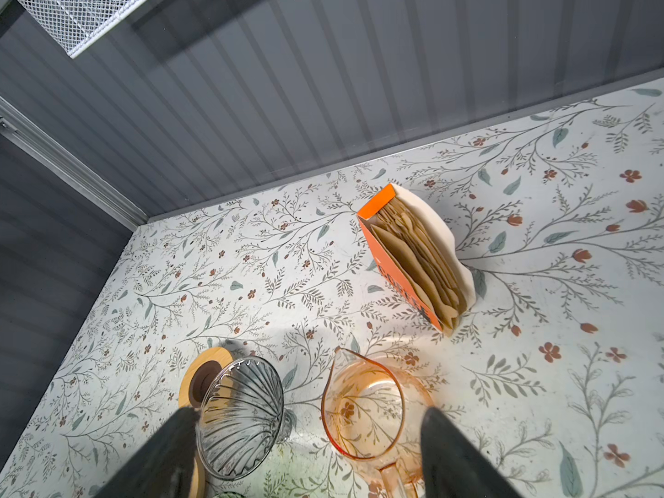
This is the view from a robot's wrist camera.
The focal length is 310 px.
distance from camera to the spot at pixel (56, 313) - 676mm
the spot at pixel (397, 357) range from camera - 363mm
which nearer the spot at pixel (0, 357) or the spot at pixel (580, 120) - the spot at pixel (580, 120)
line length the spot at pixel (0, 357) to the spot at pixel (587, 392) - 959mm
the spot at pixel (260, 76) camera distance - 514mm
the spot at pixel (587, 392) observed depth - 283mm
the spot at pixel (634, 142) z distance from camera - 382mm
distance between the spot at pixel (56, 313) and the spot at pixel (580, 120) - 1047mm
